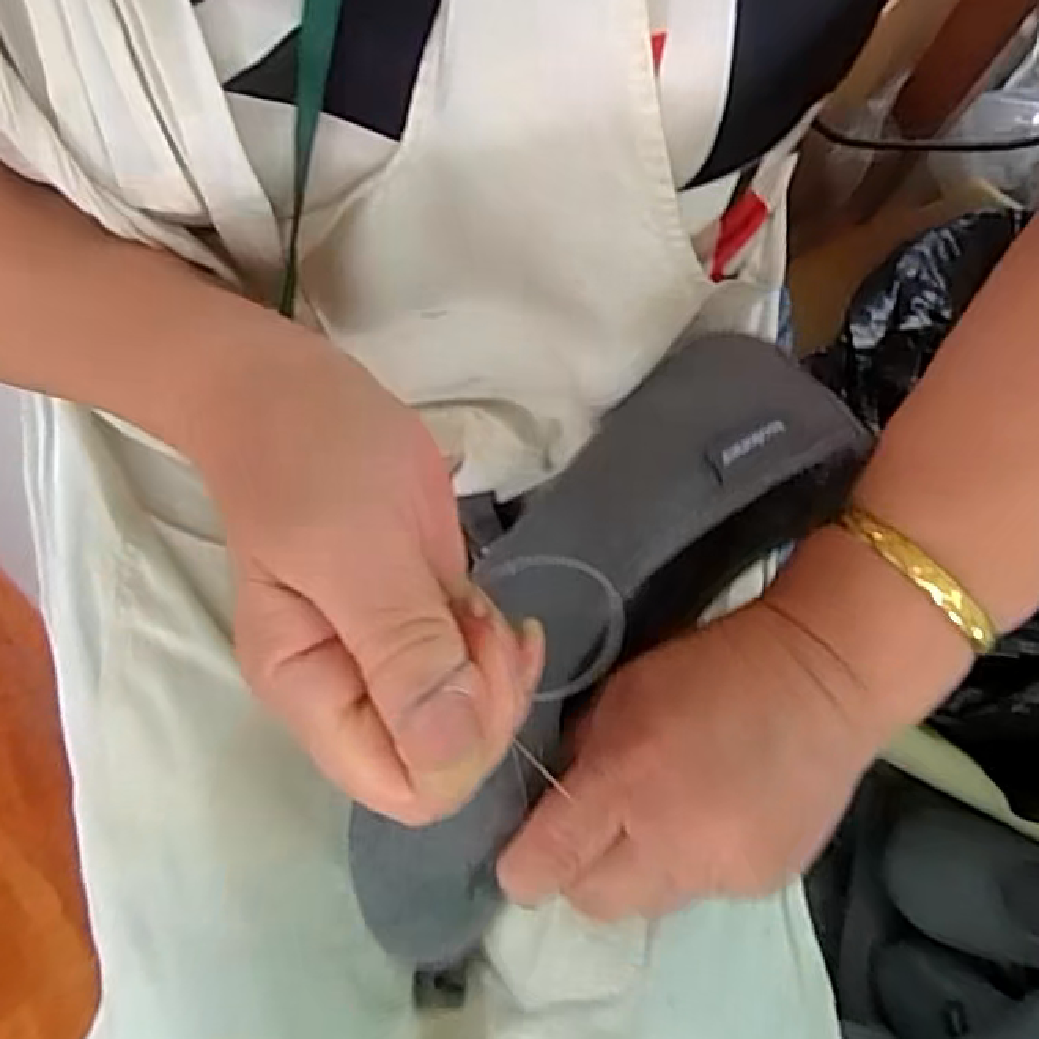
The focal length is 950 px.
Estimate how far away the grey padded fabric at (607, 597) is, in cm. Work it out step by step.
Opposite edges: (798, 363), (358, 899)
True span ≈ 23.1 cm
Apparent span = √((798 − 358)² + (899 − 363)²) = 693 px
Depth = focal length × true span / apparent span = 950 × 23.1 / 693 = 31.7 cm
